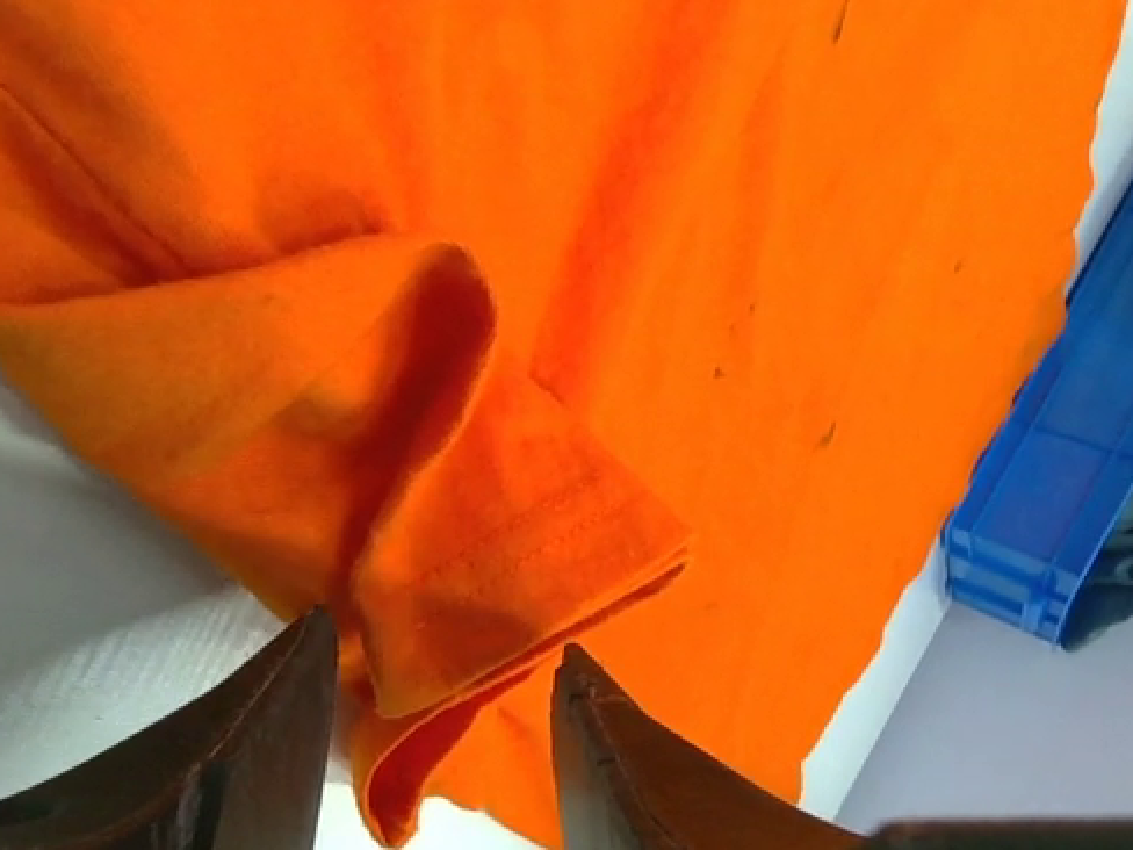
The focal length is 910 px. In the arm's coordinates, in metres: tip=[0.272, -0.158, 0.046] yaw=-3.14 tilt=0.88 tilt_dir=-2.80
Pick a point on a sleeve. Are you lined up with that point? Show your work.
Sleeve: at (472, 519)
Spot straight below the gripper: (433, 661)
Offset right in the image ≈ 0.017 m
Offset up in the image ≈ 0.017 m
Image right, in the arm's axes = (cos(yaw), sin(yaw)) = (cos(-3.14), sin(-3.14)) = (-1.000, -0.002)
Image up, in the arm's axes = (-sin(yaw), cos(yaw)) = (0.002, -1.000)
Move = offset right × image right + offset up × image up = 0.017 × (-1.000, -0.002) + 0.017 × (0.002, -1.000) = (-0.017, -0.017) m
Goal = tip + move = (0.272, -0.158) + (-0.017, -0.017) = (0.255, -0.175) m
Length of the move = √((-0.017)² + (-0.017)²) = 0.024 m
Lined up (within 0.02 m)? 0.024 ≥ 0.02, so no
